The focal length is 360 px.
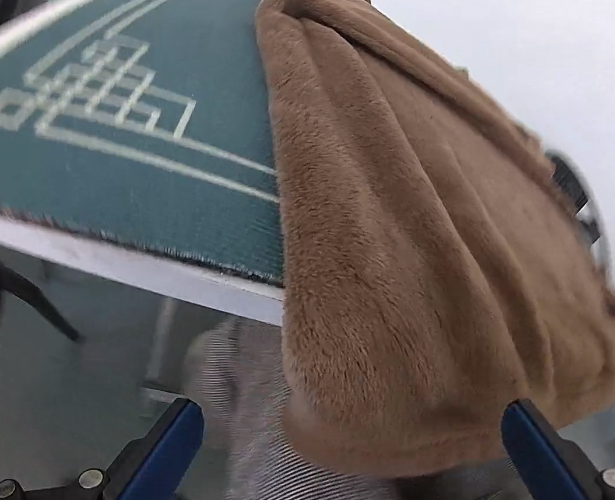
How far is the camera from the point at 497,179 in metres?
0.252

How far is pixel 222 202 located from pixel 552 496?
0.118 m

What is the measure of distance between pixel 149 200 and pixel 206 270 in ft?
0.082

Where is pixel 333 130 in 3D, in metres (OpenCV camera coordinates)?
(0.009, -0.044, 0.128)

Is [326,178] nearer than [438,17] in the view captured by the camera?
Yes

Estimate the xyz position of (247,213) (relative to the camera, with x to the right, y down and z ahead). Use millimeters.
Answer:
(-17, -11, 104)

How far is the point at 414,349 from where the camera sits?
9.2 cm

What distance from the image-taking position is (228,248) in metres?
0.093

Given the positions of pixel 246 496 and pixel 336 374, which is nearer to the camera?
pixel 336 374

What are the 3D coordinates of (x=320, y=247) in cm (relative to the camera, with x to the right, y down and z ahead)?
(0.3, -0.1, 9.5)

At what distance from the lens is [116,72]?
0.113m

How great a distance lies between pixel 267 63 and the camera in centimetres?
15.6

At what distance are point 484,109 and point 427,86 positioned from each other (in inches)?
2.85

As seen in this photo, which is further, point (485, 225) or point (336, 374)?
point (485, 225)

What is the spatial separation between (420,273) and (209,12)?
0.207 meters

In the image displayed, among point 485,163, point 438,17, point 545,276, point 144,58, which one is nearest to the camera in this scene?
point 144,58

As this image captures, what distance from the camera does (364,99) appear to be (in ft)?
0.499

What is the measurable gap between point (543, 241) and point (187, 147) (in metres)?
0.249

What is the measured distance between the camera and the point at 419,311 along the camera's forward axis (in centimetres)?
9.8

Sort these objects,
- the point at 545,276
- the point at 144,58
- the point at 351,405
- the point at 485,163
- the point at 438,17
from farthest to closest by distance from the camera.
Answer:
1. the point at 438,17
2. the point at 485,163
3. the point at 545,276
4. the point at 144,58
5. the point at 351,405

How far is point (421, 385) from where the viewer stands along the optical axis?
9.1 centimetres

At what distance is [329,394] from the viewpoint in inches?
3.25

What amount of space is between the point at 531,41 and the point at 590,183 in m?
0.618
